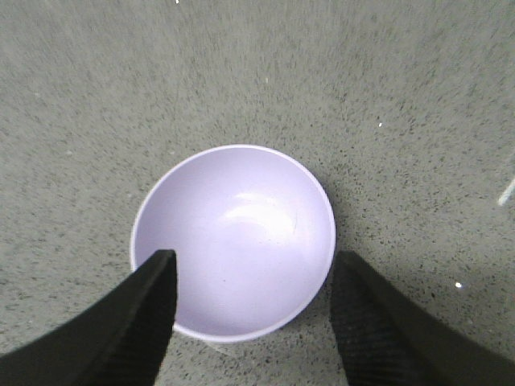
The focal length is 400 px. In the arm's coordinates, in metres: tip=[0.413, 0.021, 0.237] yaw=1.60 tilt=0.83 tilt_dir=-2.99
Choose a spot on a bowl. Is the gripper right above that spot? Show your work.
Bowl: pixel (244, 215)
Going straight down, the gripper lands at: (280, 325)
Error right in the image ~ -0.029 m
Error up in the image ~ 0.087 m
Image right, in the arm's axes = (cos(yaw), sin(yaw)) = (cos(1.60), sin(1.60)) = (-0.029, 1.000)
Image up, in the arm's axes = (-sin(yaw), cos(yaw)) = (-1.000, -0.029)
Move = error right * image right + error up * image up = -0.029 * (-0.029, 1.000) + 0.087 * (-1.000, -0.029) = (-0.086, -0.032) m
Target = tip + move = (0.413, 0.021) + (-0.086, -0.032) = (0.327, -0.011) m
Length of the move = sqrt((-0.086)**2 + (-0.032)**2) = 0.092 m
Lined up (within 0.02 m)? 0.092 >= 0.02, so no
